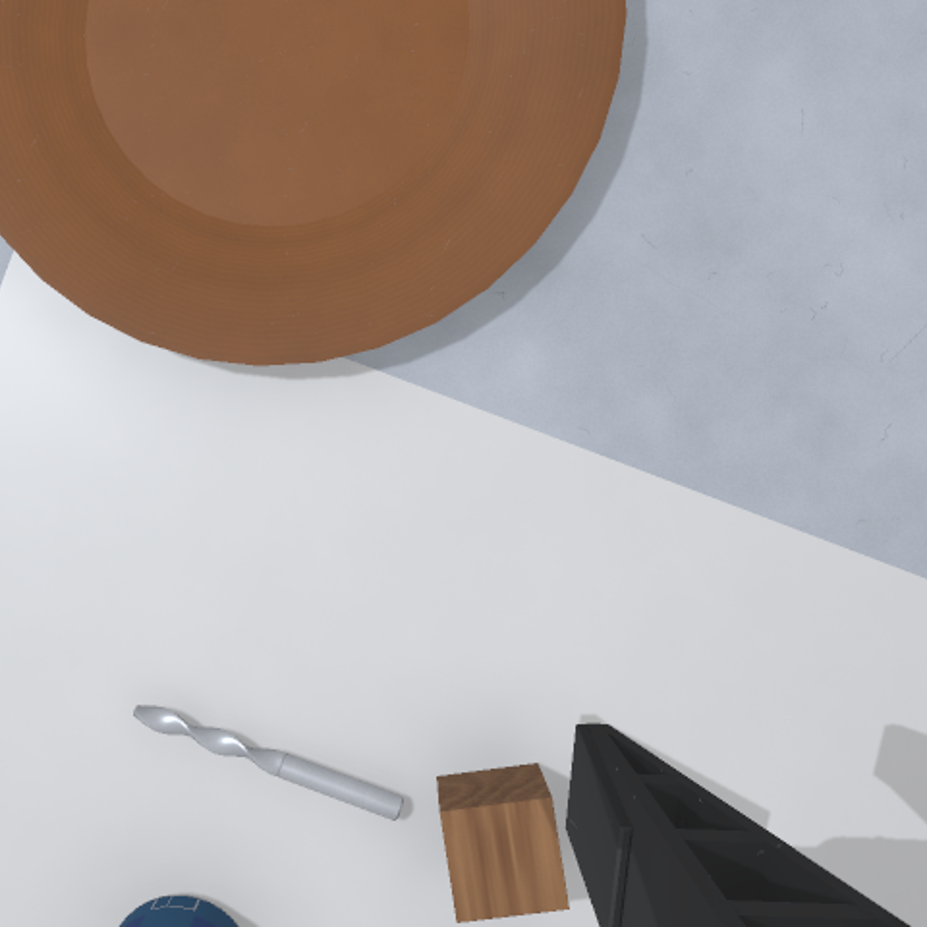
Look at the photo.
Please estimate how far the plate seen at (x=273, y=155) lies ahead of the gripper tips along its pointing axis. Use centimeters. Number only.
24.5
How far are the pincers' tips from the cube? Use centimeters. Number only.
20.5
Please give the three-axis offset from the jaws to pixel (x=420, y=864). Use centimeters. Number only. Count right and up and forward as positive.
(+3.9, -15.2, +18.4)
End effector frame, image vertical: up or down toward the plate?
up
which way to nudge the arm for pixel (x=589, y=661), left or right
right
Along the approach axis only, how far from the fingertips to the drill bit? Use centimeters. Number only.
19.0
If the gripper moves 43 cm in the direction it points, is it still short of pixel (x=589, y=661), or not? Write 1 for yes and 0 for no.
0
